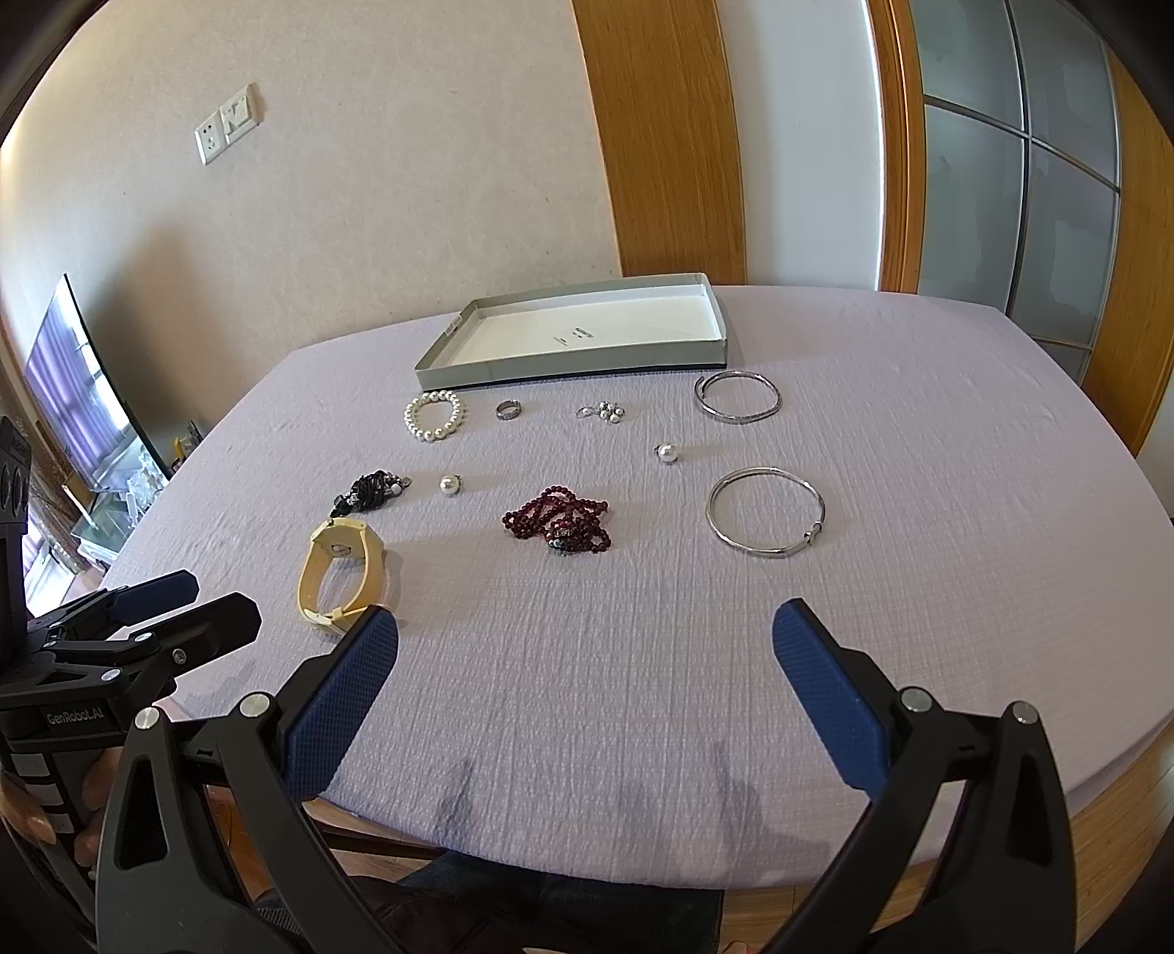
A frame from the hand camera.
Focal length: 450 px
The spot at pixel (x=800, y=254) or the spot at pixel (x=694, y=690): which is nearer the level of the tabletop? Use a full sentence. Of the spot at pixel (x=800, y=254) and the spot at pixel (x=694, y=690), the spot at pixel (x=694, y=690) is lower.
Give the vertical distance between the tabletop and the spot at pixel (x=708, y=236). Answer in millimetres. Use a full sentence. Measured up from the tabletop, the spot at pixel (x=708, y=236) is at 65 mm.
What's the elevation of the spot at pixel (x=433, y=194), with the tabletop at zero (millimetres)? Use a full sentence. Relative to the tabletop, the height of the spot at pixel (x=433, y=194) is 174 mm.
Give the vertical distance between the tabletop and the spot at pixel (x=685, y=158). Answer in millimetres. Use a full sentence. The spot at pixel (x=685, y=158) is 168 mm above the tabletop.
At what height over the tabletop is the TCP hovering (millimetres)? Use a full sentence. To bring its tips level with the tabletop, the hand must descend 101 mm.
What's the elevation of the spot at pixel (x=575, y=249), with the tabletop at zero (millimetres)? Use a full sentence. The spot at pixel (x=575, y=249) is 55 mm above the tabletop.
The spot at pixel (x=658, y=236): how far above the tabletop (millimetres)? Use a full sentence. Relative to the tabletop, the height of the spot at pixel (x=658, y=236) is 68 mm.
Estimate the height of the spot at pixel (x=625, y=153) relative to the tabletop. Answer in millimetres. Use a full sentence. The spot at pixel (x=625, y=153) is 180 mm above the tabletop.
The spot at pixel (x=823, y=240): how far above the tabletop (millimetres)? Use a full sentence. The spot at pixel (x=823, y=240) is 60 mm above the tabletop.
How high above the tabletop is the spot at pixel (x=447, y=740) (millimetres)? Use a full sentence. Relative to the tabletop, the height of the spot at pixel (x=447, y=740) is 0 mm.
